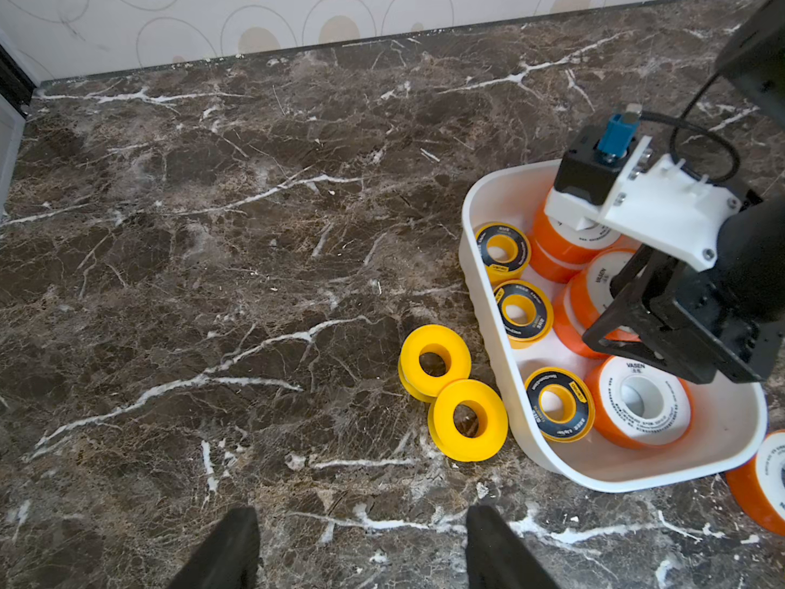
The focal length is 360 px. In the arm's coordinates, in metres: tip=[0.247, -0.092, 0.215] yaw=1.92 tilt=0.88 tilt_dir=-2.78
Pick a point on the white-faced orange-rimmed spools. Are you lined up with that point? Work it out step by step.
White-faced orange-rimmed spools: at (642, 400)
Where the gripper would land if lowered vertically: (364, 497)
Error right in the image ≈ 0.224 m
Error up in the image ≈ 0.066 m
Image right, in the arm's axes = (cos(yaw), sin(yaw)) = (cos(1.92), sin(1.92)) = (-0.342, 0.940)
Image up, in the arm's axes = (-sin(yaw), cos(yaw)) = (-0.940, -0.342)
Move = error right × image right + error up × image up = 0.224 × (-0.342, 0.940) + 0.066 × (-0.940, -0.342) = (-0.139, 0.188) m
Goal = tip + move = (0.247, -0.092) + (-0.139, 0.188) = (0.108, 0.096) m
Distance to move = √((-0.139)² + 0.188²) = 0.234 m
Lined up (within 0.02 m)? 0.234 ≥ 0.02, so no
